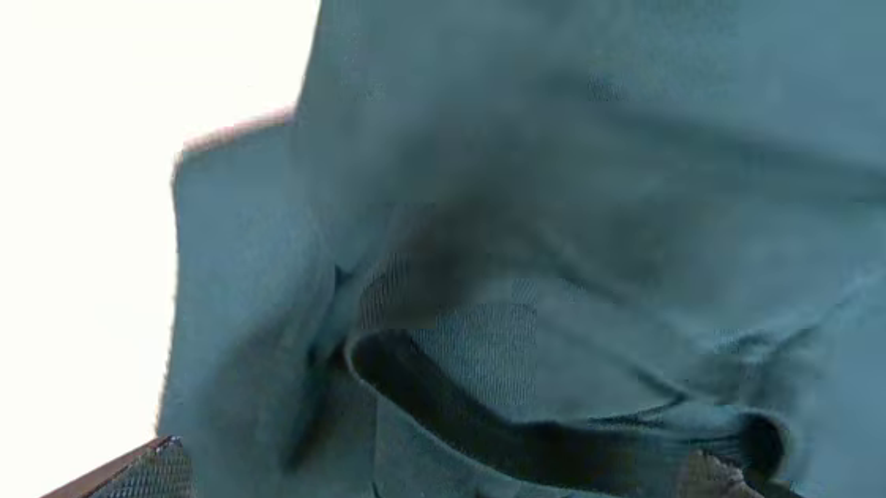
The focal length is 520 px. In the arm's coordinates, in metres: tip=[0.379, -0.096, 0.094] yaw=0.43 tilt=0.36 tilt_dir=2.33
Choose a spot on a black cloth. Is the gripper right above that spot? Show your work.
Black cloth: pixel (574, 231)
Spot straight below the gripper: (466, 351)
Error right in the picture ≈ 0.037 m
Error up in the picture ≈ 0.044 m
Picture right, in the arm's axes = (cos(yaw), sin(yaw)) = (cos(0.43), sin(0.43)) = (0.909, 0.417)
Picture up, in the arm's axes = (-sin(yaw), cos(yaw)) = (-0.417, 0.909)
Move = error right × picture right + error up × picture up = 0.037 × (0.909, 0.417) + 0.044 × (-0.417, 0.909) = (0.015, 0.055) m
Goal = tip + move = (0.379, -0.096) + (0.015, 0.055) = (0.394, -0.041) m
Distance to move = √(0.015² + 0.055²) = 0.057 m
Lined up (within 0.02 m)? 0.057 ≥ 0.02, so no
